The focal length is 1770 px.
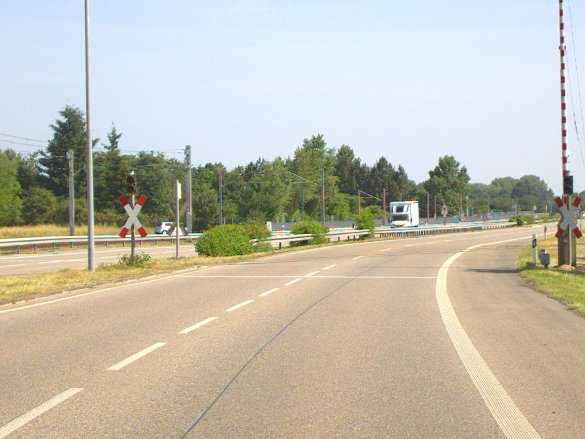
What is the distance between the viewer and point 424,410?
46.0ft

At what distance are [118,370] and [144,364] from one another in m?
0.73

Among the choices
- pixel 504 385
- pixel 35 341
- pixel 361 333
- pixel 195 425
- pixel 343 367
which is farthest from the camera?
pixel 361 333

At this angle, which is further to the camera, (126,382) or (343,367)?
(343,367)

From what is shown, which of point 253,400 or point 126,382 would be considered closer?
point 253,400

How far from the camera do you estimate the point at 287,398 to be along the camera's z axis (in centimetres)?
1483

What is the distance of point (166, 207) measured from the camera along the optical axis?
5121 centimetres

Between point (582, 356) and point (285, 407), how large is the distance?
6478 millimetres

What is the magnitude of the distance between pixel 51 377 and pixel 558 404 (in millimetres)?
4921

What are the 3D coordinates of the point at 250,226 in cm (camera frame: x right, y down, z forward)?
(-173, 31, 7417)

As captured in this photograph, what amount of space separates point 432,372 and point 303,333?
18.8 feet

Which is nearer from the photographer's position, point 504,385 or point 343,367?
point 504,385

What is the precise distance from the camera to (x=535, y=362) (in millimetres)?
18770

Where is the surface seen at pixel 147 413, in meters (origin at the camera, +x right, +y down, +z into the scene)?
(-1.12, 1.49, 13.69)

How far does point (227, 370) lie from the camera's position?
17.6 m

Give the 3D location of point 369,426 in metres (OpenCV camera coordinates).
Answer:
(0.56, 1.51, 12.96)

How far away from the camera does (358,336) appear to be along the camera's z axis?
22721 millimetres

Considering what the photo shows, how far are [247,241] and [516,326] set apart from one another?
158ft

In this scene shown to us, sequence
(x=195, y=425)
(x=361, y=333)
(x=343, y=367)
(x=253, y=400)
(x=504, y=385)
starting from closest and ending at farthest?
1. (x=195, y=425)
2. (x=253, y=400)
3. (x=504, y=385)
4. (x=343, y=367)
5. (x=361, y=333)

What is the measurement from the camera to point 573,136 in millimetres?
53290

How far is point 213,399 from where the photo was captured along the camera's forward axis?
14740 mm

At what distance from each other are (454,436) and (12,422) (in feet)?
10.6

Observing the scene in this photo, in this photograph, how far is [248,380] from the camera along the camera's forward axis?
1639cm
